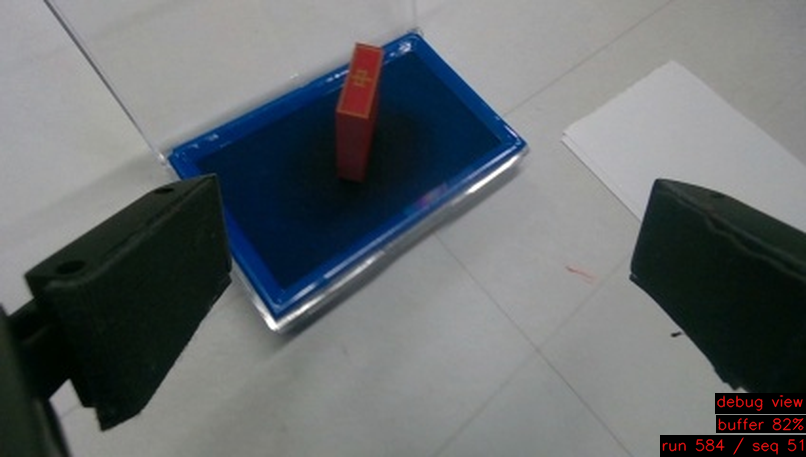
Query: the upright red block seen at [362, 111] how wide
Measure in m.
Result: Approximately 0.013 m.
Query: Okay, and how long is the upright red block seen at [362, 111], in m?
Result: Approximately 0.050 m.
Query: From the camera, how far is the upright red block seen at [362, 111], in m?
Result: Approximately 0.137 m.
